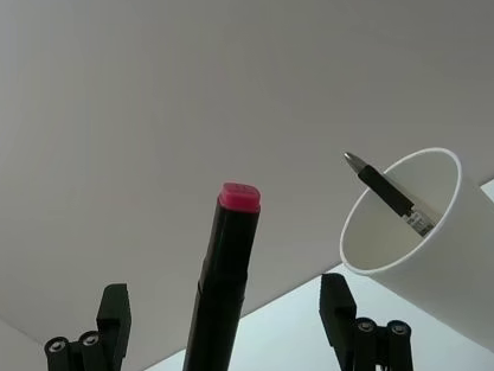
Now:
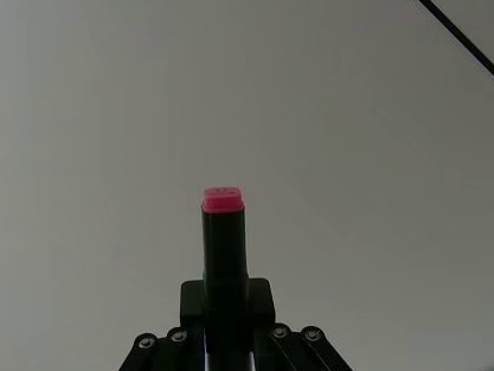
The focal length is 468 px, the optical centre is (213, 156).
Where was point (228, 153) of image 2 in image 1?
out of view
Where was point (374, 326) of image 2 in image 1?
[416, 124]
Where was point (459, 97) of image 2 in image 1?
out of view
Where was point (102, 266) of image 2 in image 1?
[141, 101]
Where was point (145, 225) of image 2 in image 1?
[181, 51]
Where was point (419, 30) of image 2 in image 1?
out of view
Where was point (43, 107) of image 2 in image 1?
out of view
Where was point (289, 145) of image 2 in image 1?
out of view
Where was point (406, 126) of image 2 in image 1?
out of view
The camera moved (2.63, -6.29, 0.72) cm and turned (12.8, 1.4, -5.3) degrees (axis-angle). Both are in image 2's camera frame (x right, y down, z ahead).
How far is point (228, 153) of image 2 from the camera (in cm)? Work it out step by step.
Match in image 1: out of view, so can't triangulate
Estimated depth ≈ 35.7 cm
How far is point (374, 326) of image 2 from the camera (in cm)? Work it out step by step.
Match in image 1: (416, 124)
Lens distortion: small
With the camera's turn undone = (416, 124) rotated by (-12.8, -1.4, 5.3) degrees = (403, 247)
Shift in y = 247 - 326 = -79 px
Pixels from centre = 247 - 156 = 91 px
Depth = (focal length * move down - pixels from centre * move ahead) / shift = (468 * (-6.29) - 91 * 0.72) / (-79) = (-2943.72 - 65.52) / (-79) = -3009.24 / (-79) = 38.1 cm
